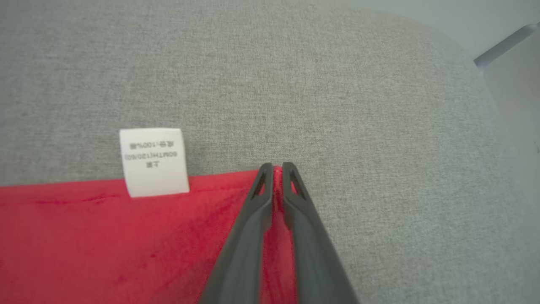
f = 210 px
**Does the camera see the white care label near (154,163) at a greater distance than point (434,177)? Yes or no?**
No

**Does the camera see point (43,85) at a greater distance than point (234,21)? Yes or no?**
No

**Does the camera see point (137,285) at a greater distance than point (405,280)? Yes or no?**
No

